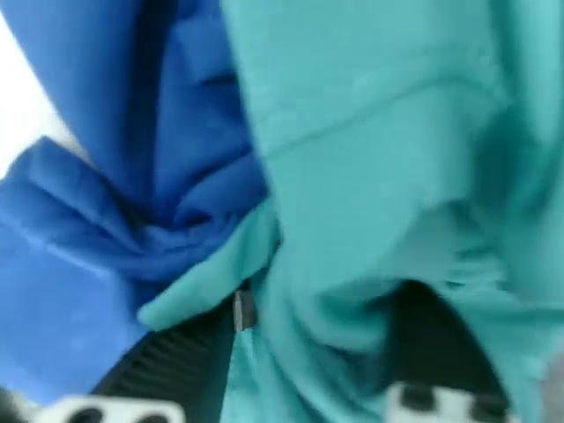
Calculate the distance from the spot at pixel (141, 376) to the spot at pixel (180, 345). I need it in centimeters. 1.3
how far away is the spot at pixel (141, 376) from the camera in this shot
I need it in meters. 0.085
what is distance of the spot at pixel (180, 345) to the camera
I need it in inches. 3.8
